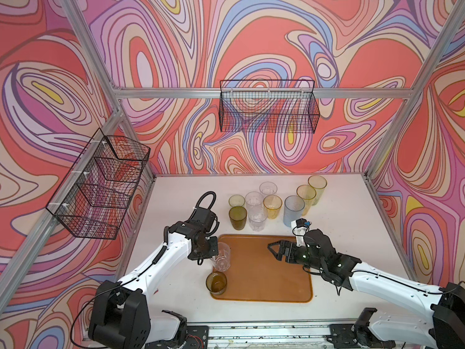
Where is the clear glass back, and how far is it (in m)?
(267, 188), 1.125 m
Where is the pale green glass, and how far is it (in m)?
(234, 200), 1.038 m
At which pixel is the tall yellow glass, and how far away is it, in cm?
(307, 193), 104.3 cm
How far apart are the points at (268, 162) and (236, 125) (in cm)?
27.6
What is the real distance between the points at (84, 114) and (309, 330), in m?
1.061
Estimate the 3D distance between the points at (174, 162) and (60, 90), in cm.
57.0
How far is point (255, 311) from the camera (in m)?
0.809
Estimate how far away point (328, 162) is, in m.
1.219
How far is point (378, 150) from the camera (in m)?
1.160
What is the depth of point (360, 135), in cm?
109.9
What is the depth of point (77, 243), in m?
0.744
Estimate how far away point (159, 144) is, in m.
1.117
